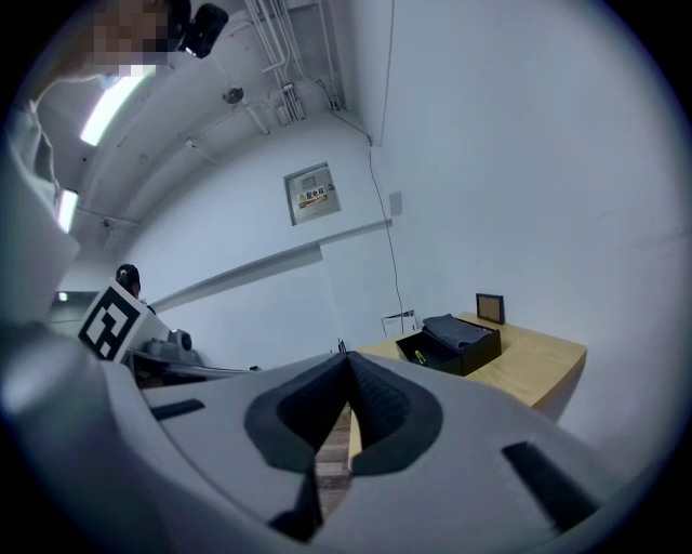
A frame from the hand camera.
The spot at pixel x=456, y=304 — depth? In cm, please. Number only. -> 80
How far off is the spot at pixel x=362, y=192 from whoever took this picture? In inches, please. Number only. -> 53
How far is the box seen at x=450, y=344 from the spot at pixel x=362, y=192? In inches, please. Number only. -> 53
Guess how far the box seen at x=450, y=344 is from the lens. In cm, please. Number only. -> 38
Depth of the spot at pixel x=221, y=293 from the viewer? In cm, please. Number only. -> 160
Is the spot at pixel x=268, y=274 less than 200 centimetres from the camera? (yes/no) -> Yes.
